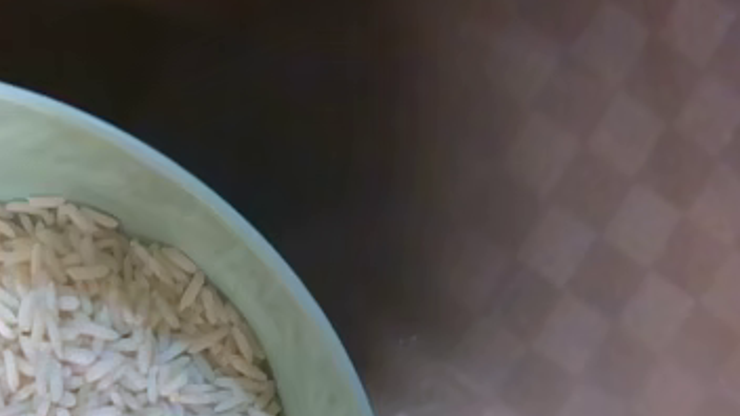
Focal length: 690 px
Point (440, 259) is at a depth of 0.13 meters.
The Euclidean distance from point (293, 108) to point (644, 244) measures 0.07 meters.
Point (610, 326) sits 0.14 meters from the camera.
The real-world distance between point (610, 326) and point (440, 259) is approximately 0.04 meters.
